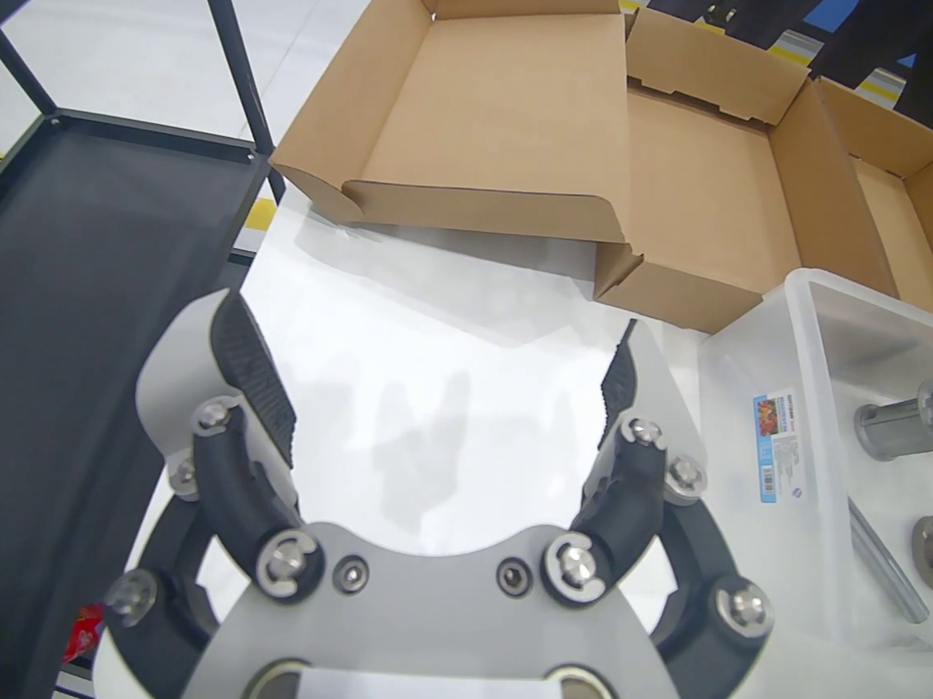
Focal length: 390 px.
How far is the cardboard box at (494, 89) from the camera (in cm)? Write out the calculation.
Actual span: about 24.5 cm
Edge pixels: (322, 78), (626, 99)
Apparent span = sqrt((626 - 322)^2 + (99 - 78)^2) = 305 px
Depth = focal length * actual span / apparent span = 390 * 24.5 / 305 = 31.3 cm
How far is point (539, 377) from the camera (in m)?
0.276
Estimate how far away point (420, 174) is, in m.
0.319
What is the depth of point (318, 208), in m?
0.323
